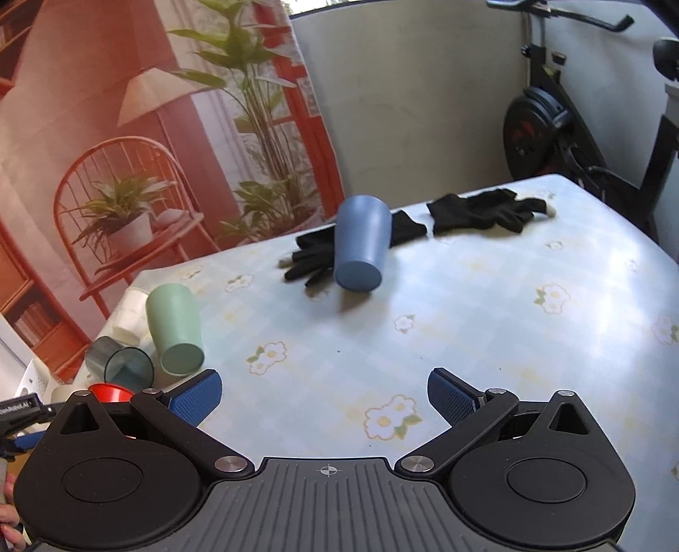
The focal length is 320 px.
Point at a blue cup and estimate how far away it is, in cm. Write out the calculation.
Position in the image: (364, 217)
Opposite edges: (335, 241), (389, 245)
Apparent span = sqrt((389 - 335)**2 + (245 - 241)**2) = 54 px
True span ~ 6.1 cm
Distance = focal length * true span / apparent span = 320 * 6.1 / 54 = 36.1 cm
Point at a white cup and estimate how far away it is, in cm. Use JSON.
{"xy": [130, 326], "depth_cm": 37.6}
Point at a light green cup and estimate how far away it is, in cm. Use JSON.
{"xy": [173, 315], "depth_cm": 32.9}
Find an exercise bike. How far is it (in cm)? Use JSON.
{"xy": [545, 135], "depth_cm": 77.6}
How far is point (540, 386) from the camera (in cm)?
20.4
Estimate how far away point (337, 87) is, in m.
1.053
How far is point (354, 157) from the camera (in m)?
1.247
